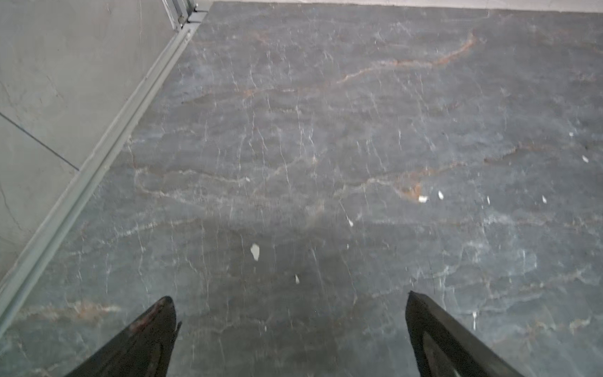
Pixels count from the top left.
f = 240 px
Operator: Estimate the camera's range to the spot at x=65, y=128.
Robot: 23.9 cm
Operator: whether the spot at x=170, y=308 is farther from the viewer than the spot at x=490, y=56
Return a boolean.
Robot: false
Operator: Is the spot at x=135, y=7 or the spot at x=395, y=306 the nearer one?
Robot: the spot at x=395, y=306
